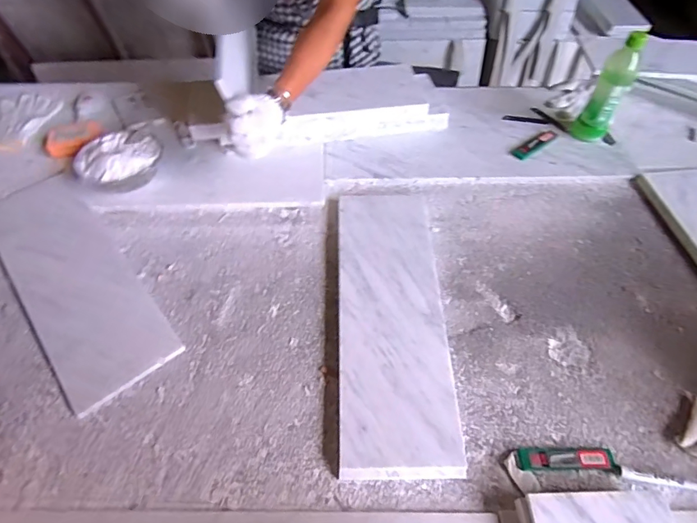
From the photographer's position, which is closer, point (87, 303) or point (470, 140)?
point (87, 303)

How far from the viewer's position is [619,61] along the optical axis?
2.731ft

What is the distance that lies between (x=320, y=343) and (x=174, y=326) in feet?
0.72

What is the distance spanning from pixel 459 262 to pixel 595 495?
0.37 m

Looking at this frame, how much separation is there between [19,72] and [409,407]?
2465 millimetres

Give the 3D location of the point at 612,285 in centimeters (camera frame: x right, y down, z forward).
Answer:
(42.6, 3.8, 72.5)

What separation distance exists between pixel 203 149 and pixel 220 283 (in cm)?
31.3

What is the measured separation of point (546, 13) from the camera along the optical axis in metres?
1.85

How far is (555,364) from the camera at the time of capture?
64.3 cm

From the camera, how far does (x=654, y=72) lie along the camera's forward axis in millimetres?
1002

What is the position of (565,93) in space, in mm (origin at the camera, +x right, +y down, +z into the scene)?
(501, -388, 1038)

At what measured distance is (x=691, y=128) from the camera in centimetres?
96.1

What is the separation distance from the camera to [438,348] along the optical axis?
0.63 meters

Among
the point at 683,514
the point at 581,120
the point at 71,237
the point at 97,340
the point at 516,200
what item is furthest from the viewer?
the point at 581,120

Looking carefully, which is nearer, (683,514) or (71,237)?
(683,514)

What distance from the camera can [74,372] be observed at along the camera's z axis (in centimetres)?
63.1

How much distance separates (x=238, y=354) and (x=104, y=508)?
234mm

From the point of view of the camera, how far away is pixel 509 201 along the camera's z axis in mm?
845

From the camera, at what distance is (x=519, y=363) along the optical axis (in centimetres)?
64.1

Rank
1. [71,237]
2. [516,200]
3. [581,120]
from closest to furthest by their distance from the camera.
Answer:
[71,237]
[516,200]
[581,120]

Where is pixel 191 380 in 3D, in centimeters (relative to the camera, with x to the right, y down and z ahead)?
(-21.7, 16.5, 62.1)

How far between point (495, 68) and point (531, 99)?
1.05 metres

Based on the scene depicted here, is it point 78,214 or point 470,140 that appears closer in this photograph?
point 78,214
